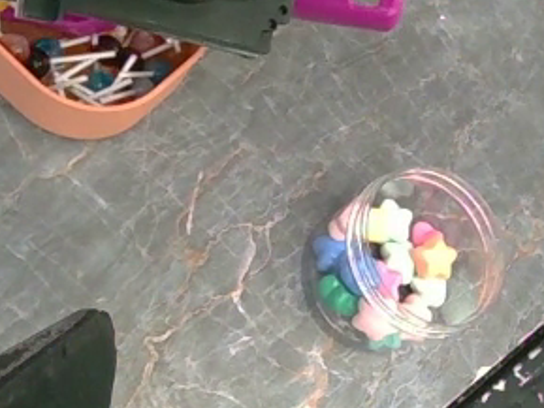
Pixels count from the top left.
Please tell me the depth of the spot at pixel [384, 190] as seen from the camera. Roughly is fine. 0.45 meters
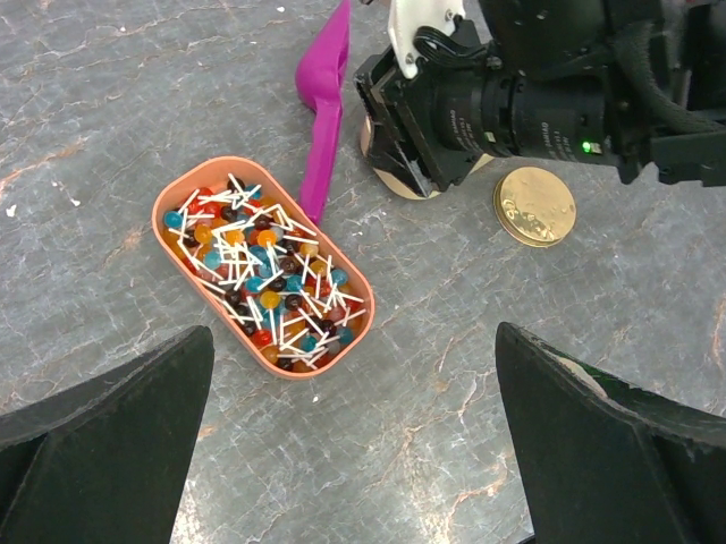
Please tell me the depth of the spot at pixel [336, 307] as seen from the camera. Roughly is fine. 0.39 meters
